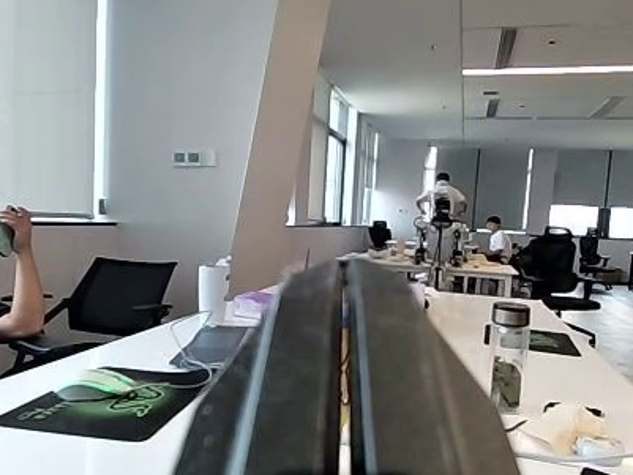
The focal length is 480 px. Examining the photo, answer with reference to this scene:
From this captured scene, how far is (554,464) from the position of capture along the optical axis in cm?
63.3

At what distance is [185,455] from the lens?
0.200 feet

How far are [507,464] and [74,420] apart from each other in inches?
31.46

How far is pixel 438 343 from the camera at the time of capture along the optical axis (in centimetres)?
7.1

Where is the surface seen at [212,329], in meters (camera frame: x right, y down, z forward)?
(-0.281, 0.248, 1.289)

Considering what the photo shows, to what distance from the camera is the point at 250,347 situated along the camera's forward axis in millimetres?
71

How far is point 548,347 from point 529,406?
0.485 m

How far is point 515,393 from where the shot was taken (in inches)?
31.83

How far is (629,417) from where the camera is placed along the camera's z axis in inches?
32.03

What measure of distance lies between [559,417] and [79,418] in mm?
740

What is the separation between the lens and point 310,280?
0.082 m

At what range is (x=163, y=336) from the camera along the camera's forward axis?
47.50 inches

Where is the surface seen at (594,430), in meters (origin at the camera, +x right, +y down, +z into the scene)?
(0.424, 0.294, 0.709)

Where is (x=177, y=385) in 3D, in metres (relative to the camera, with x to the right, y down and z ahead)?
(-0.255, 0.274, 0.878)

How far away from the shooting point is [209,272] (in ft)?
4.422
